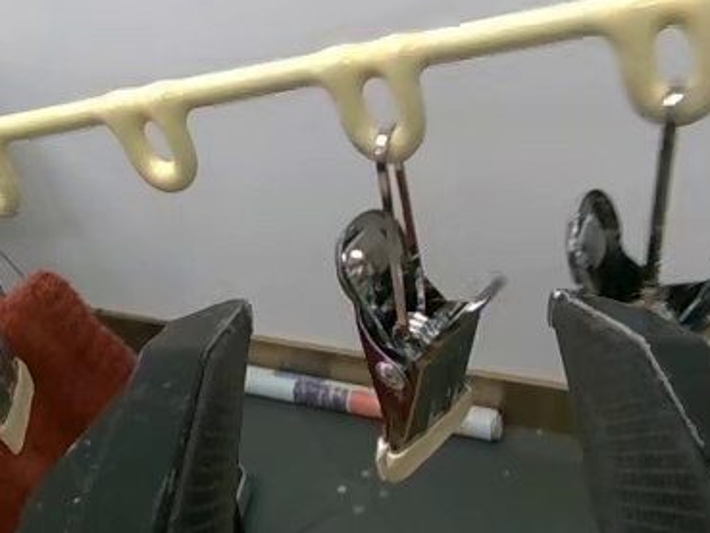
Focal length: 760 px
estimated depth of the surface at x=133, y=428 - 7.2 cm
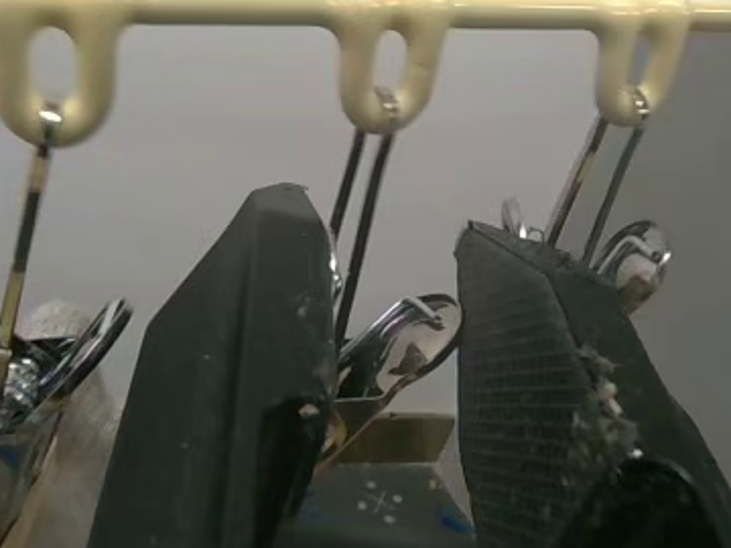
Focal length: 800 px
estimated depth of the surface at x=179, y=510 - 6.2 cm
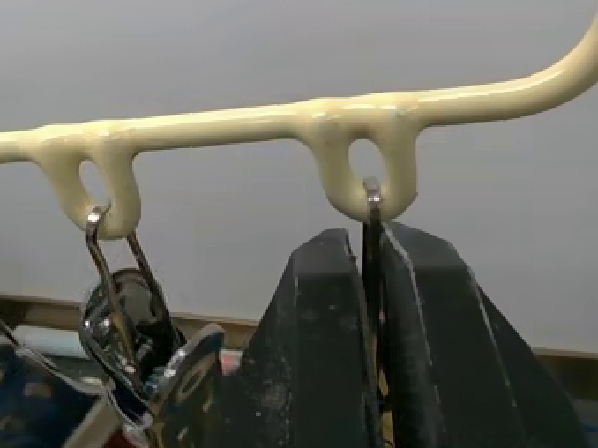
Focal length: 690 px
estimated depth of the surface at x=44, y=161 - 12.1 cm
